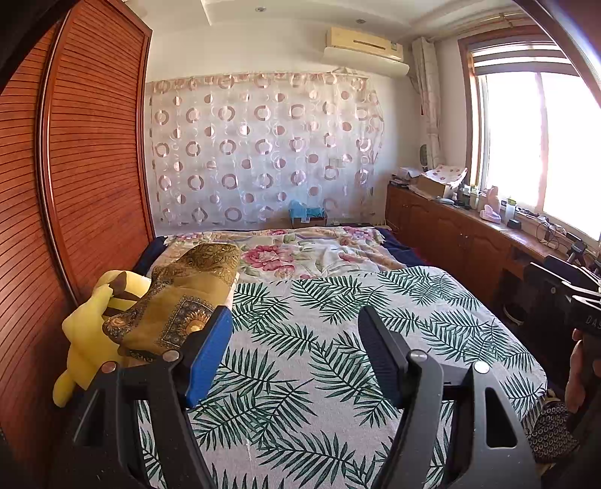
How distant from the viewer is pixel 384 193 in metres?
2.138

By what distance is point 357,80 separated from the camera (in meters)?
1.627

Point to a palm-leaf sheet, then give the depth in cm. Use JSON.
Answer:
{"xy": [331, 339], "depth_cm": 34.5}

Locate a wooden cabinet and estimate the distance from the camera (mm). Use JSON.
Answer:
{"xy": [451, 232], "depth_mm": 1387}

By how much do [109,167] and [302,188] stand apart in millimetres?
1592

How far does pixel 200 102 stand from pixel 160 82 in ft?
1.592

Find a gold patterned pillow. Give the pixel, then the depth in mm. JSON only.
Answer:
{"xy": [180, 301], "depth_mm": 322}

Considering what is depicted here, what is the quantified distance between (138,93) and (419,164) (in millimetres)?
2454

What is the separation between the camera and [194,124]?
5.302ft

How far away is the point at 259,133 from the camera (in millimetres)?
1754

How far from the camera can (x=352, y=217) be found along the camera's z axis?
85.88 inches

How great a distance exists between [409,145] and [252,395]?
2453 mm

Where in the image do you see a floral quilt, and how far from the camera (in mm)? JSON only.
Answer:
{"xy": [301, 256], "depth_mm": 1145}

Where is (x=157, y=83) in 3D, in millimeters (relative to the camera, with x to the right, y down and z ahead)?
(-1202, -1501, 1368)

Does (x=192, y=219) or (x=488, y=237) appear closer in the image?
(x=488, y=237)

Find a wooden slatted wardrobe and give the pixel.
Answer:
(76, 189)

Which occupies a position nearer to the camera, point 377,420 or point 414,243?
point 377,420

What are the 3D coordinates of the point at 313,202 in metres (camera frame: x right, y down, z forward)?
(0.174, -0.468, 2.078)

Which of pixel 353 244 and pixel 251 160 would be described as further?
pixel 251 160

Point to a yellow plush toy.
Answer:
[86, 339]

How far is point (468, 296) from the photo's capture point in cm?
42.1

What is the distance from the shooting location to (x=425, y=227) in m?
1.665

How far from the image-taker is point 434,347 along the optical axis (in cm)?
30.9
